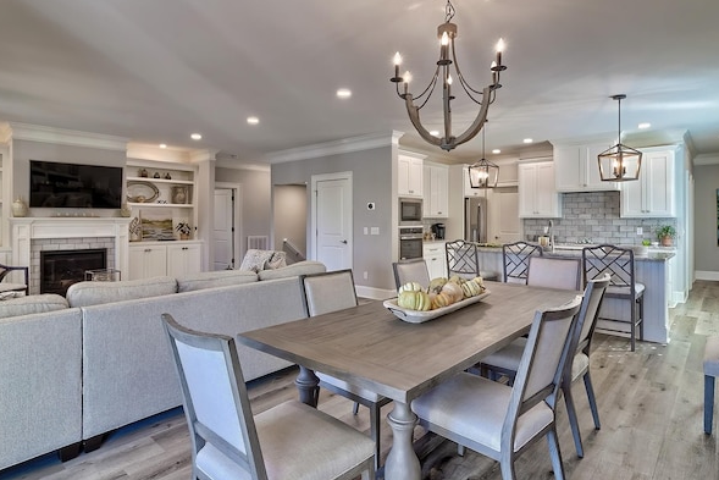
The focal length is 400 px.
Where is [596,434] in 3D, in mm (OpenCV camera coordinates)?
(1393, 1141, 2386)

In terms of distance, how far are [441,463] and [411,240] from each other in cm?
453

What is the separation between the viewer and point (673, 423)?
2.51 metres

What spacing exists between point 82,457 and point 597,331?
478 centimetres

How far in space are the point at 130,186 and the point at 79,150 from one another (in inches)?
47.9

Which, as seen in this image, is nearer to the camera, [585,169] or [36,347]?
[36,347]

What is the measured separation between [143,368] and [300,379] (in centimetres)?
106

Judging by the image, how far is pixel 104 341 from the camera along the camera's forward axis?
2179mm

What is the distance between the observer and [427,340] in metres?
1.67

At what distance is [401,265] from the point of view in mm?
2924

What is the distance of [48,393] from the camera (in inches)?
78.4

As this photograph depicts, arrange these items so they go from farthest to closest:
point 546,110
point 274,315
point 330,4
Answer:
point 546,110 > point 274,315 > point 330,4

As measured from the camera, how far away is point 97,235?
19.8 ft

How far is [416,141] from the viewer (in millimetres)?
6579

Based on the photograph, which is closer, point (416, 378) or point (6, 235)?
point (416, 378)

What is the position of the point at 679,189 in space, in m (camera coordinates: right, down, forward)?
(4.59, -0.72, 5.78)

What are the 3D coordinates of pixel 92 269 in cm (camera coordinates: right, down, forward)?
(-412, 45, 609)

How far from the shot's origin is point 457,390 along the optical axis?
5.80 feet

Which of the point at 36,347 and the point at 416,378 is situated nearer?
the point at 416,378

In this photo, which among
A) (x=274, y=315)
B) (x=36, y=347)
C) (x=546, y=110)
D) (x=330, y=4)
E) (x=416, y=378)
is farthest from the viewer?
(x=546, y=110)

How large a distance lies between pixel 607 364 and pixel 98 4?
4645 millimetres

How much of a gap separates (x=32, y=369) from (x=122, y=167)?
5.33m

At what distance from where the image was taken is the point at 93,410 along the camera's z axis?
2.15 meters
